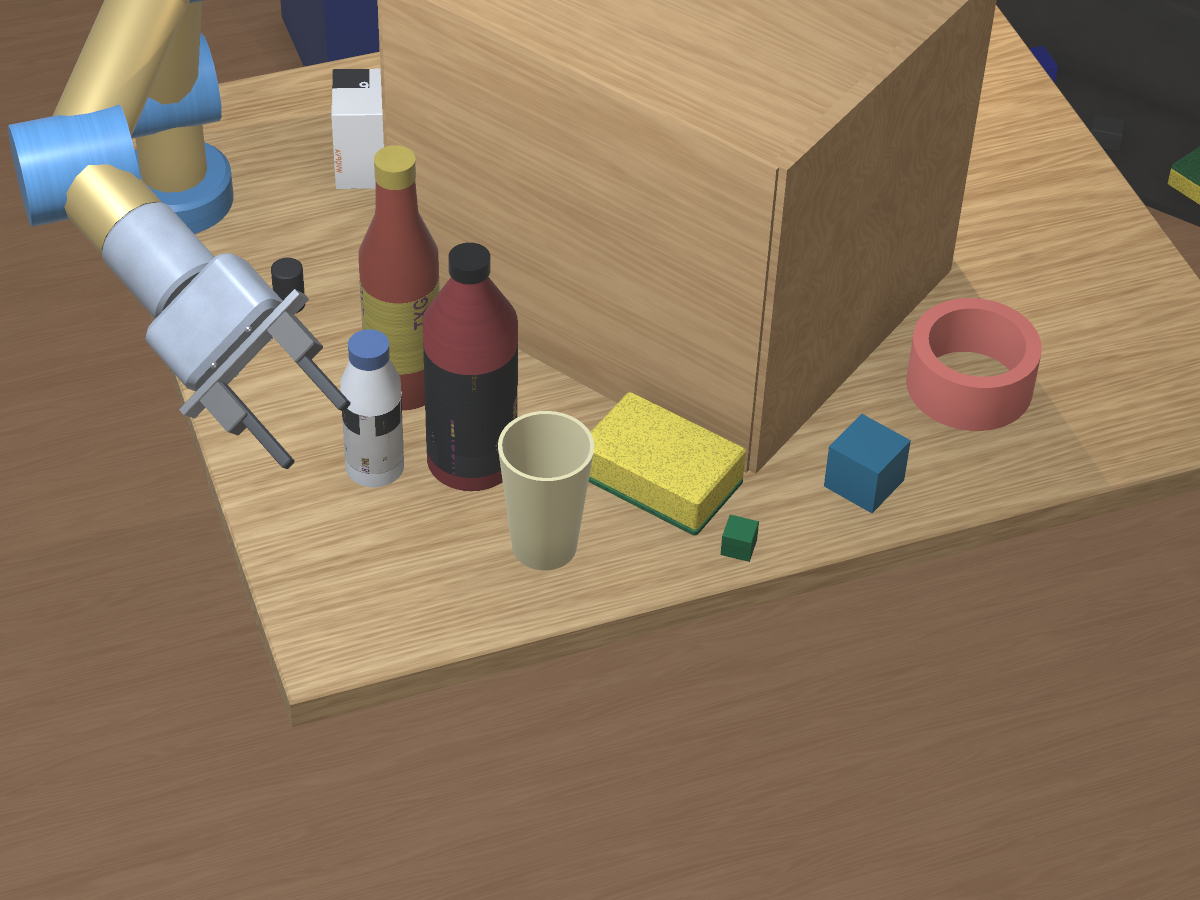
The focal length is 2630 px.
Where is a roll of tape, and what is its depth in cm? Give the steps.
Location: (965, 391)
Edges: (910, 353), (1036, 374)
Size in the image = √((1036 - 910)² + (374 - 353)²) = 128 px
Actual size ≈ 9.8 cm
Distance = focal length · actual size / size in the image = 2630 · 9.8 / 128 = 201.4 cm
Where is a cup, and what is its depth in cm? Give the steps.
Location: (545, 485)
Edges: (546, 411), (546, 569)
Size in the image = 569 - 411 = 158 px
Actual size ≈ 12.0 cm
Distance = focal length · actual size / size in the image = 2630 · 12.0 / 158 = 199.7 cm
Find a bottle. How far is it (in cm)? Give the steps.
Location: (469, 372)
Edges: (424, 366), (517, 366)
Size in the image = 517 - 424 = 93 px
Actual size ≈ 6.8 cm
Distance = focal length · actual size / size in the image = 2630 · 6.8 / 93 = 192.3 cm
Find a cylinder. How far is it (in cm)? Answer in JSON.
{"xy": [287, 277], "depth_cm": 208.9}
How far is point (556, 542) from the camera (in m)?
1.916
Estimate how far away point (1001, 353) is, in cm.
209.7
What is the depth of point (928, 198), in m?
2.051
